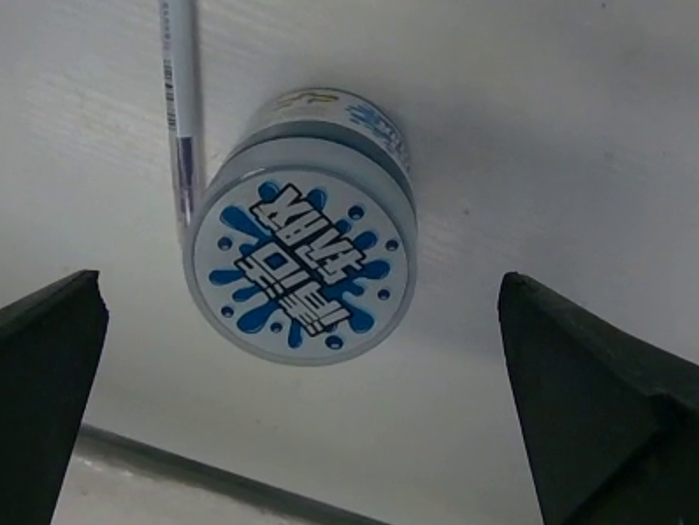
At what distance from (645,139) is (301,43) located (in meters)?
0.121

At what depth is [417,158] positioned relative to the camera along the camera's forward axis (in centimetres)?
24.2

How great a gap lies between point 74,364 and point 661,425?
0.102 m

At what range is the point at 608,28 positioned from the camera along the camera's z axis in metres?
0.217

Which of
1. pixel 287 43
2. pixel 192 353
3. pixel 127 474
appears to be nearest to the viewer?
pixel 287 43

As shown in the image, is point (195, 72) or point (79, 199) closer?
point (195, 72)

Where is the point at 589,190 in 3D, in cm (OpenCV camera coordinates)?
(8.5, -2.6, 24.5)

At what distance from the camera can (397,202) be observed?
18.5 centimetres

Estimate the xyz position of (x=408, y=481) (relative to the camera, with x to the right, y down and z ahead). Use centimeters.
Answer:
(2.6, 9.7, 31.7)

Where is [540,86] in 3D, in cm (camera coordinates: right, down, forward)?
(6.3, -5.9, 22.8)

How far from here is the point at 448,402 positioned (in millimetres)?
294

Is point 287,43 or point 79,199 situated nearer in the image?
point 287,43

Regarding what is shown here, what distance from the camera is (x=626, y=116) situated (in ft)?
0.758

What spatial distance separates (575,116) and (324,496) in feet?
0.661

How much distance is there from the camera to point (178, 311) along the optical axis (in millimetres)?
279

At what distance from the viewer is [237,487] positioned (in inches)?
12.74

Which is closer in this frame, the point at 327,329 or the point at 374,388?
the point at 327,329

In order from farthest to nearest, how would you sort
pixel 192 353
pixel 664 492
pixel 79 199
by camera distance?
pixel 192 353
pixel 79 199
pixel 664 492

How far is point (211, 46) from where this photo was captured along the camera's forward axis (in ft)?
0.742

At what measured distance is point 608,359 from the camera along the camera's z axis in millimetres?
98

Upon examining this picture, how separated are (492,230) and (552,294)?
12.6 cm

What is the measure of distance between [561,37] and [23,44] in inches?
7.15

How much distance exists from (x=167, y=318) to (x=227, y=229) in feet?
0.366
